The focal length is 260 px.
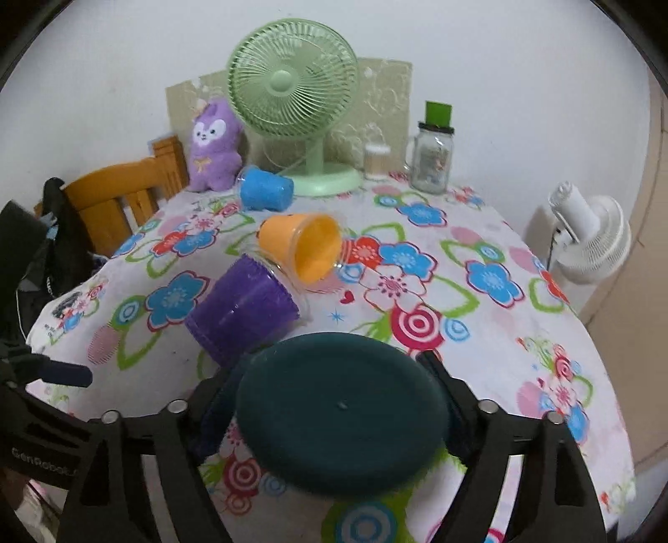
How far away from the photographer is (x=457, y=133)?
49.2 centimetres

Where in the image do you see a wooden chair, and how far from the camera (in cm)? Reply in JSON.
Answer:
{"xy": [121, 196], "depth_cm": 58.4}

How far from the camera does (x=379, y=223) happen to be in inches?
14.39

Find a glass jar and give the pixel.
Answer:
[432,158]

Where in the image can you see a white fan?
(592, 237)

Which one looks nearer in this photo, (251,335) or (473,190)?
(251,335)

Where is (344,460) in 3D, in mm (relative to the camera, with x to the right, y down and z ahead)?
(4, 50, 61)

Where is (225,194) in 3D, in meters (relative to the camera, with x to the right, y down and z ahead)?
(-0.227, -0.196, 0.489)

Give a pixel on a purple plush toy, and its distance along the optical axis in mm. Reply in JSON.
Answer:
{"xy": [215, 145], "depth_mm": 450}

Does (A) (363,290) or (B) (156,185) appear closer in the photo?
(A) (363,290)

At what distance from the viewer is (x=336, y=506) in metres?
0.12

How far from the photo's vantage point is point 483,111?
44.1 cm

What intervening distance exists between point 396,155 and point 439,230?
0.998ft

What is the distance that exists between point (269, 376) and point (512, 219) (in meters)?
0.82

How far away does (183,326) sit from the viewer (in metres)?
0.23

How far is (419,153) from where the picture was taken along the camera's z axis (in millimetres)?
428

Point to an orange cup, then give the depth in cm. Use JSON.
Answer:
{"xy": [304, 250], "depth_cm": 26.6}

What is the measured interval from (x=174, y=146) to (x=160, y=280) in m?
0.43

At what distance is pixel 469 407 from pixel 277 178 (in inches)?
15.75

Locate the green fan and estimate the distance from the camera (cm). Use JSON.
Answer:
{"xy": [292, 84], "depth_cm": 28.3}

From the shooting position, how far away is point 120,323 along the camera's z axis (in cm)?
22.4

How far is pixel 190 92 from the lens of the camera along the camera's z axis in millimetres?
430
